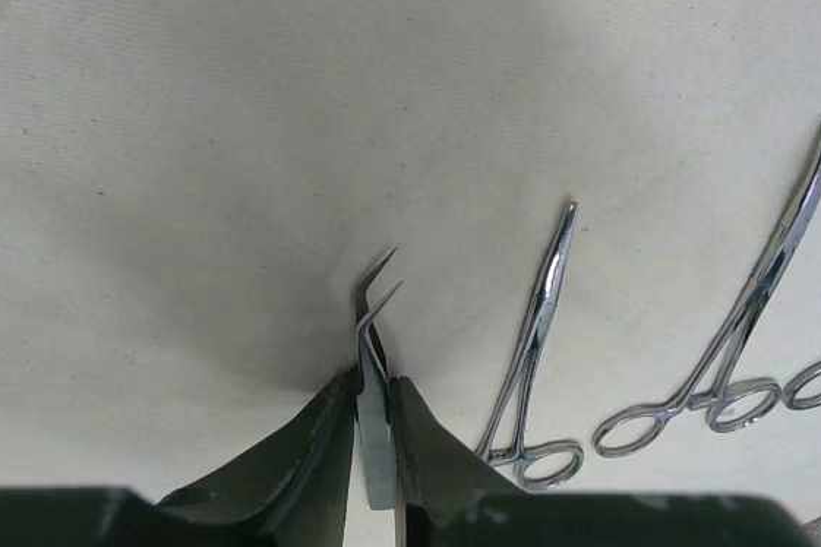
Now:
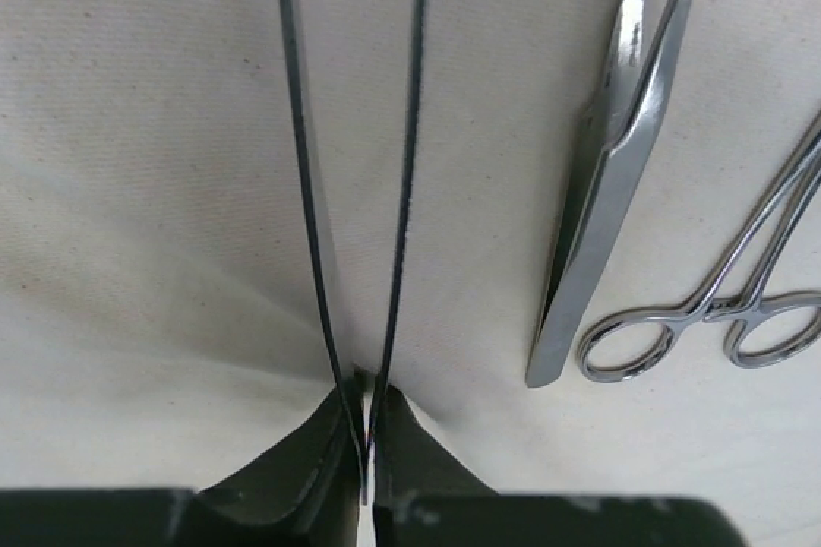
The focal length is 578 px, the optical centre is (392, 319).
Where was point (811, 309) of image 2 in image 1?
[570, 449]
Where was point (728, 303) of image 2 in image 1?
[505, 451]
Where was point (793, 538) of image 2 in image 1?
out of view
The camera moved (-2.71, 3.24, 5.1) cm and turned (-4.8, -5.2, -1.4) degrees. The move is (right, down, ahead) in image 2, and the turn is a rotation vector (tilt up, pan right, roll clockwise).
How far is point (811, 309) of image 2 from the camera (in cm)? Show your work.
In image 1: (570, 449)
Lens distortion: small
Without the rotation = (570, 449) rotated by (4.8, 5.2, 1.4) degrees = (623, 407)
Disparity in x = 623 − 811 = -188 px
Pixels from centre = 623 − 392 = 231 px
Depth = (focal length × move right − pixels from centre × move ahead) / disparity = (578 × (-2.71) − 231 × 5.1) / (-188) = (-1566.38 − 1178.1) / (-188) = -2744.48 / (-188) = 14.6 cm
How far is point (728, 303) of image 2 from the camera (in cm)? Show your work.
In image 1: (505, 451)
Lens distortion: small
Without the rotation = (505, 451) rotated by (4.8, 5.2, 1.4) degrees = (556, 407)
Disparity in x = 556 − 728 = -172 px
Pixels from centre = 556 − 392 = 164 px
Depth = (focal length × move right − pixels from centre × move ahead) / disparity = (578 × (-2.71) − 164 × 5.1) / (-172) = (-1566.38 − 836.4) / (-172) = -2402.78 / (-172) = 14.0 cm
